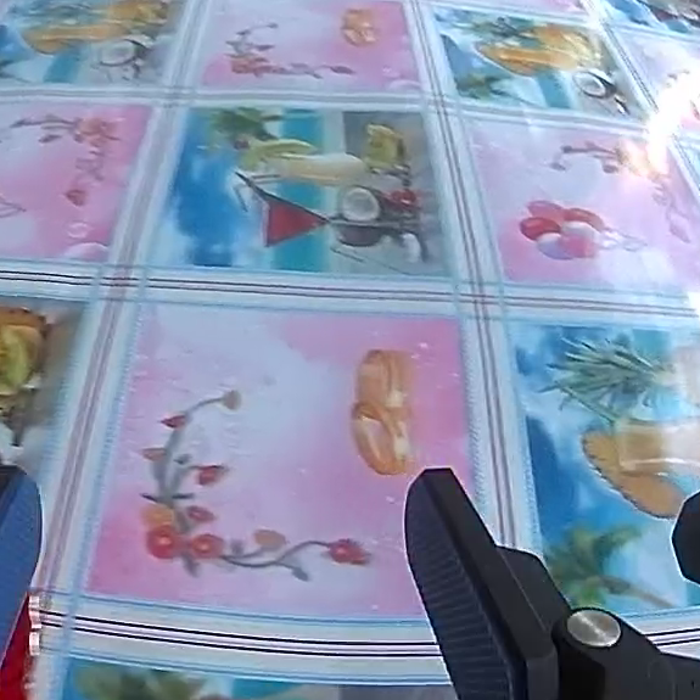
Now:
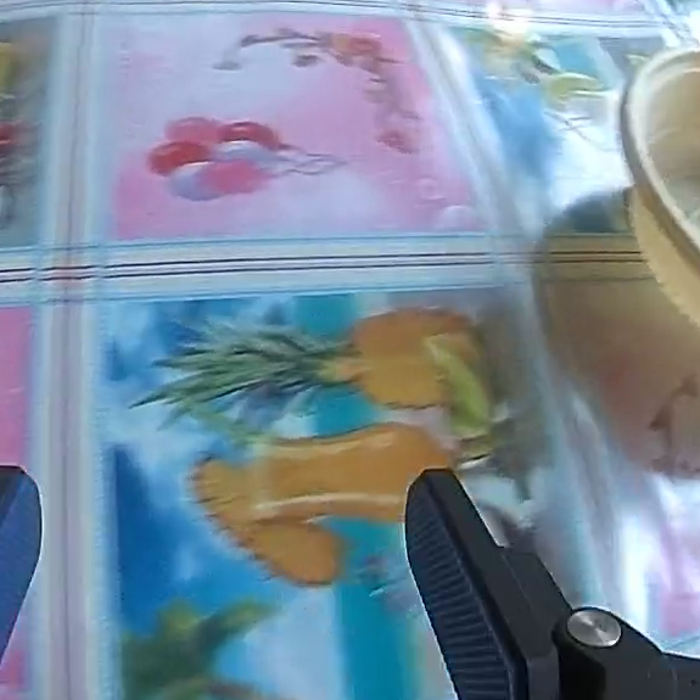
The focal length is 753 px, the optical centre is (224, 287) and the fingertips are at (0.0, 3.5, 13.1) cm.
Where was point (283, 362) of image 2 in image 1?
[630, 371]
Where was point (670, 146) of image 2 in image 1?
out of view
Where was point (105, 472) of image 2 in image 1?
[524, 435]
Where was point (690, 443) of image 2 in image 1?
out of view
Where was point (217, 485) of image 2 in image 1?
[597, 447]
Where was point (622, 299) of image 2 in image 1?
out of view
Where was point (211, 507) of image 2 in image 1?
[595, 461]
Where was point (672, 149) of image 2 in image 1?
out of view
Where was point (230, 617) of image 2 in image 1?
[614, 536]
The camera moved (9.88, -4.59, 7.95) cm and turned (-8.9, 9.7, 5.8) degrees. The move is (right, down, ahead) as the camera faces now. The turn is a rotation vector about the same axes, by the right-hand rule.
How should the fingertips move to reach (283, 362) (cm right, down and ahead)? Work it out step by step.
Same point in image 1: (630, 371)
Lens distortion: too large to triangulate
Depth ≈ 21.5 cm
Right of the camera = (x - centre x) * depth / focal length = (283 - 224) * 21.5 / 753 = 1.7 cm
Down from the camera = (y - centre y) * depth / focal length = (362 - 287) * 21.5 / 753 = 2.1 cm
From the fingertips = (right, down, depth) - fingertips = (1.7, 2.1, 21.5) - (0.0, 3.5, 13.1) = (1.7, -1.4, 8.4) cm
Between the fingers? no
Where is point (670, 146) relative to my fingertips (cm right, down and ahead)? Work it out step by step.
Same point in image 1: out of view, so can't triangulate
Depth ≈ 26.4 cm
Right of the camera ≈ 18.2 cm
Down from the camera ≈ -5.8 cm
From the fingertips = (right, down, depth) - fingertips = (18.2, -5.8, 26.4) - (0.0, 3.5, 13.1) = (18.2, -9.3, 13.3) cm
Between the fingers? no
